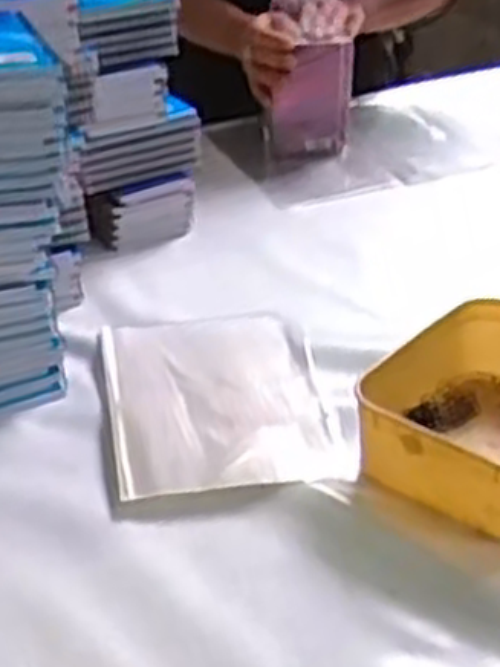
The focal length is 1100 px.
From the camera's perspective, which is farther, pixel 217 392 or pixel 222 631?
pixel 217 392

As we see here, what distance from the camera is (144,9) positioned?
113.6 centimetres

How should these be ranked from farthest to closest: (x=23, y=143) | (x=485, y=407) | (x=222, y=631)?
(x=485, y=407) → (x=23, y=143) → (x=222, y=631)

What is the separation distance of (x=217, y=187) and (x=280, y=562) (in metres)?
0.66

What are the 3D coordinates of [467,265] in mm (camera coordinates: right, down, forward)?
(228, -69, 1191)

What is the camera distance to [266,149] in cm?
141.5

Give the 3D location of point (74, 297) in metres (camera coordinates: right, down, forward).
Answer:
(-0.170, -0.034, 1.061)

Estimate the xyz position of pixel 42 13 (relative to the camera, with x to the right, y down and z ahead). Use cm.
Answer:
(-17.2, -26.1, 93.5)

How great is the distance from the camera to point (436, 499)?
76.4cm

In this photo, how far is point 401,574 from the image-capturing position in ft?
2.35

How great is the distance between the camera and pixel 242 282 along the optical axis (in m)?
1.14

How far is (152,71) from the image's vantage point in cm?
114.6

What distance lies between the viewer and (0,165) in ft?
2.62

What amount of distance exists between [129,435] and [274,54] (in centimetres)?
64.2

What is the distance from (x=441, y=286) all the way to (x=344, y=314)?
0.433 ft

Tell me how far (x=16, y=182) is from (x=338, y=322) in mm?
368

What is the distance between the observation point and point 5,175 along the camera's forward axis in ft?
2.64

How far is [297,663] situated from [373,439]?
0.621 feet

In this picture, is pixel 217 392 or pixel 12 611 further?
pixel 217 392

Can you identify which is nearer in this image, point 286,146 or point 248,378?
point 248,378

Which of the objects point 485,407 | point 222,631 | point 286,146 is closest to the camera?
point 222,631

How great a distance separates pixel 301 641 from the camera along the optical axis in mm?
675

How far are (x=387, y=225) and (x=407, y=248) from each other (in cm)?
5.5
